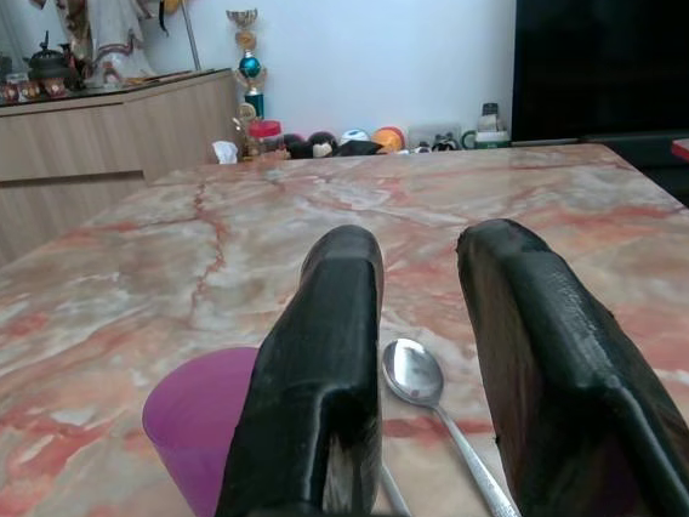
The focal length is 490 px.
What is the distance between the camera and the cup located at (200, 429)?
roughly 0.277 metres
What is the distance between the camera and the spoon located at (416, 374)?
roughly 0.344 metres
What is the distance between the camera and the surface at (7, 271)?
roughly 0.644 metres
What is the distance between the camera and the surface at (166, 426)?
roughly 0.253 metres
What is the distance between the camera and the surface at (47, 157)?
roughly 1.152 metres
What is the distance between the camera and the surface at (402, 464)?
roughly 0.297 metres
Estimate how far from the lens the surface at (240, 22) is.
roughly 1.488 metres
